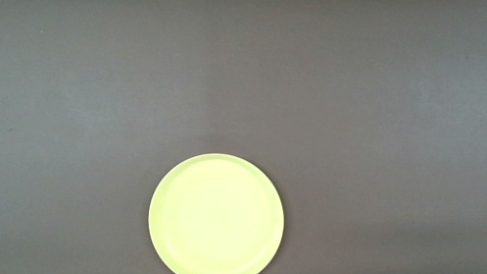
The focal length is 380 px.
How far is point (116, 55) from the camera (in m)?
0.523
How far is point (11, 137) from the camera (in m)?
0.536
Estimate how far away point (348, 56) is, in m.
0.516
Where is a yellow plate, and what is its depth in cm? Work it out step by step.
Pixel: (215, 211)
Edges: (168, 172), (263, 267)
Span in the image = sqrt((263 - 168)^2 + (267 - 172)^2) = 134 px
Physical span ≈ 18.6 cm
Distance = focal length * physical span / span in the image = 380 * 18.6 / 134 = 52.7 cm
